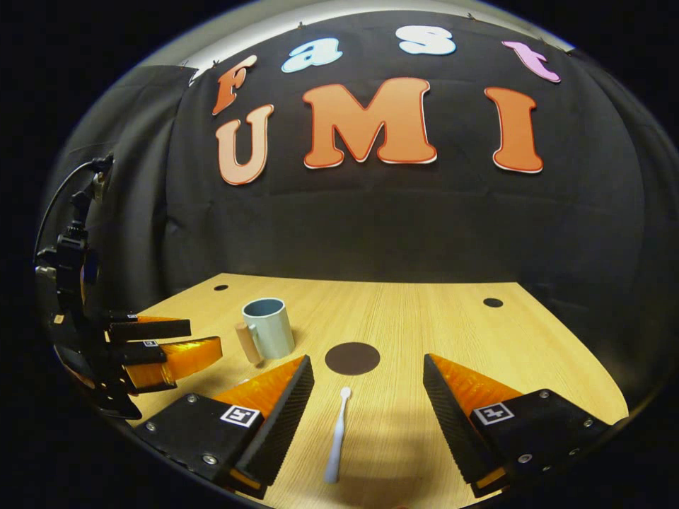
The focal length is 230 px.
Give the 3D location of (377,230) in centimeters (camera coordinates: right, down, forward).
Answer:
(10.5, -7.6, 62.7)

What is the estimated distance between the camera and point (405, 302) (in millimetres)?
519

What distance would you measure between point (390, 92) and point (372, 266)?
59.2cm

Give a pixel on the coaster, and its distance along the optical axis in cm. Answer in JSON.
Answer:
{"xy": [351, 357], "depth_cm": 33.4}

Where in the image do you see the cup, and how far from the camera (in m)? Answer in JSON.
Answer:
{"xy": [269, 326], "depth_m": 0.322}

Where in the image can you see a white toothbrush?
(337, 434)

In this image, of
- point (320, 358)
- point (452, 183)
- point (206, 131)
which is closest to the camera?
point (320, 358)

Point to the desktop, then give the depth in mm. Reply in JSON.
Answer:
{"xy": [448, 326], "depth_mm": 389}

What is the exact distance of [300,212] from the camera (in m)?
0.690

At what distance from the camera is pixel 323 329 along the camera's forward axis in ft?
1.406

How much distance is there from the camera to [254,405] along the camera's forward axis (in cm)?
8.0

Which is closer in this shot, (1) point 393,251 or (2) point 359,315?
(2) point 359,315

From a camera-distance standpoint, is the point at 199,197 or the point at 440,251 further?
the point at 199,197

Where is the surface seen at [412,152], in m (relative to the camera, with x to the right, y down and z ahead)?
(0.179, -0.300, 0.506)

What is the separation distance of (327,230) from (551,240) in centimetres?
69.1

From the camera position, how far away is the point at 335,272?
727 mm

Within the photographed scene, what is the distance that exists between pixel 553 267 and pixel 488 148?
17.86 inches

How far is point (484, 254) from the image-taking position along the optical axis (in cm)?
54.4

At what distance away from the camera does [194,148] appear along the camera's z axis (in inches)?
30.44

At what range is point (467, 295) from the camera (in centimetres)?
51.1

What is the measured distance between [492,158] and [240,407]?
26.56 inches
